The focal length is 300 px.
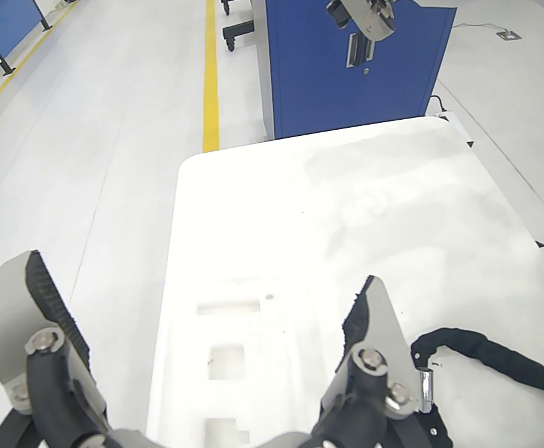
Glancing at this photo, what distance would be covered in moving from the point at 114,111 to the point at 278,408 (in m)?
2.385

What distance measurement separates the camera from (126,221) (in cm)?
141.0

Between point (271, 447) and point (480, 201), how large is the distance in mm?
631

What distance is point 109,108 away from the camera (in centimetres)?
215.1

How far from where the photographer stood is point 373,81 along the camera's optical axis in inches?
48.62

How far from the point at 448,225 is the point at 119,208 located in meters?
1.423

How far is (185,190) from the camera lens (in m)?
0.646

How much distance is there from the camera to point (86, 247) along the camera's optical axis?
132.5cm

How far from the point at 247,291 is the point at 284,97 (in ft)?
3.155

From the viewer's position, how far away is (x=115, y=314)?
1.090 metres

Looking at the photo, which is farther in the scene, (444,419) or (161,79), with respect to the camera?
(161,79)

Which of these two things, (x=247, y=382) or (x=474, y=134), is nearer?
(x=247, y=382)

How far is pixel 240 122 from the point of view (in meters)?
1.841

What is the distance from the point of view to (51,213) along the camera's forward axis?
1.500m

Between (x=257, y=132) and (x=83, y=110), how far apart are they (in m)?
1.492

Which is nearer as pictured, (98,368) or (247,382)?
(247,382)

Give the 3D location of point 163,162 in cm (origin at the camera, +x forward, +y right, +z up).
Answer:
(168.1, -61.9, 35.7)

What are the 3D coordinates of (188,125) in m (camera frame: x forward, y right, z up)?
(1.889, -0.520, 0.621)

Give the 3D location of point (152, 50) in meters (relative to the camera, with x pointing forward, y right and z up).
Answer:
(2.703, -1.073, 1.588)

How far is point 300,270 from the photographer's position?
510 millimetres

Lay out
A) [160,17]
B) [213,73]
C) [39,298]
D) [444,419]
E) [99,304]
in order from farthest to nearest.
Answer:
[160,17]
[213,73]
[99,304]
[444,419]
[39,298]

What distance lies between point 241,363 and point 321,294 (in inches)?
6.65

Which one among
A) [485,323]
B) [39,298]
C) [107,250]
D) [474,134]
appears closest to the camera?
[39,298]
